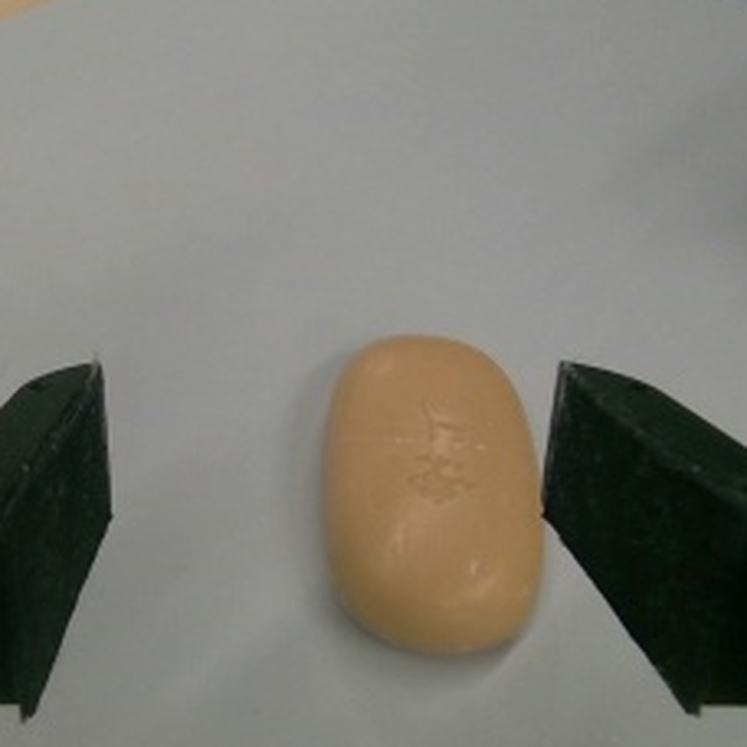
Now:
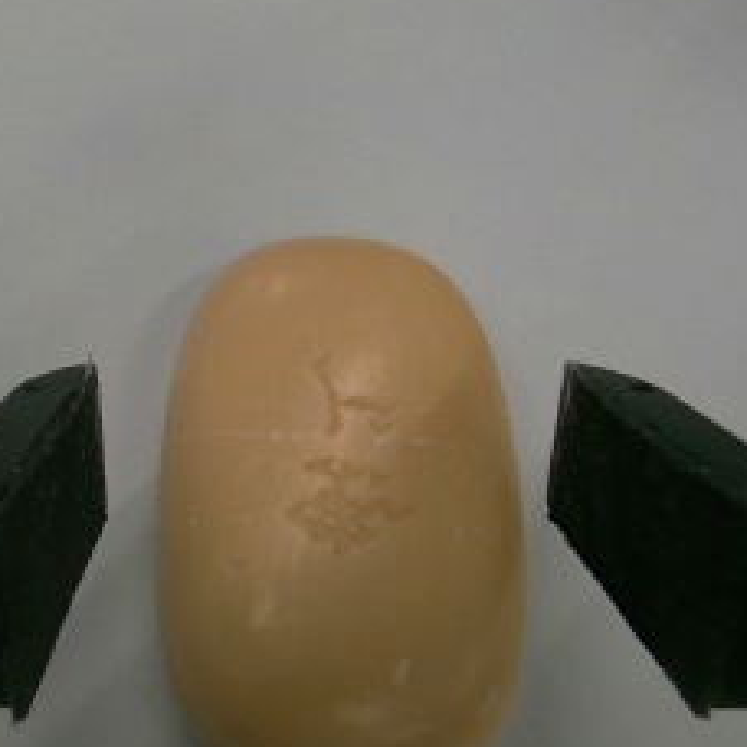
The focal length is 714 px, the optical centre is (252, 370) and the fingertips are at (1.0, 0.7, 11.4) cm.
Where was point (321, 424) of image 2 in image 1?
[424, 435]
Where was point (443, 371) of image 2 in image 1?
[494, 412]
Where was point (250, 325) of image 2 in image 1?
[376, 380]
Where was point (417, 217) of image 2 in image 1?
[476, 325]
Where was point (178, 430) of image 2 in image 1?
[336, 438]
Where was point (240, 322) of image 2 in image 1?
[370, 378]
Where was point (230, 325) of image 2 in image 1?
[364, 380]
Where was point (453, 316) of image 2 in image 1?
[499, 381]
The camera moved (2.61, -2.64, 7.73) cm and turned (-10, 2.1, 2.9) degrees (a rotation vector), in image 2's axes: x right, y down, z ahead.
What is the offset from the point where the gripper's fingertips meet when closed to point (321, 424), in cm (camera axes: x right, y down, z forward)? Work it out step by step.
In image 1: (424, 435)
Lens distortion: small
Without the rotation = (424, 435) rotated by (10, -2.1, -2.9) degrees = (396, 302)
Shift in y = 302 − 424 = -122 px
Pixels from centre = 302 − 370 = -68 px
Depth = (focal length × move down − pixels from centre × move ahead) / shift = (714 × (-2.64) − (-68) × 7.73) / (-122) = (-1884.96 − (-525.64)) / (-122) = -1359.32 / (-122) = 11.1 cm
Right of the camera = (x − centre x) × depth / focal length = (321 − 252) × 11.1 / 714 = 1.1 cm
Down from the camera = (y − centre y) × depth / focal length = (424 − 370) × 11.1 / 714 = 0.8 cm
Offset = (right, down, depth) − fingertips = (1.1, 0.8, 11.1) − (1.0, 0.7, 11.4) = (0.1, 0.1, -0.3) cm
Between the fingers? yes
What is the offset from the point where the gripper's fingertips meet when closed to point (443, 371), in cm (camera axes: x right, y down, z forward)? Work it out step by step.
In image 1: (494, 412)
Lens distortion: small
Without the rotation = (494, 412) rotated by (10, -2.1, -2.9) degrees = (465, 276)
Shift in y = 276 − 371 = -95 px
Pixels from centre = 276 − 370 = -94 px
Depth = (focal length × move down − pixels from centre × move ahead) / shift = (714 × (-2.64) − (-94) × 7.73) / (-95) = (-1884.96 − (-726.62)) / (-95) = -1158.34 / (-95) = 12.2 cm
Right of the camera = (x − centre x) × depth / focal length = (443 − 252) × 12.2 / 714 = 3.3 cm
Down from the camera = (y − centre y) × depth / focal length = (371 − 370) × 12.2 / 714 = 0.0 cm
Offset = (right, down, depth) − fingertips = (3.3, 0.0, 12.2) − (1.0, 0.7, 11.4) = (2.3, -0.7, 0.8) cm
Between the fingers? maybe
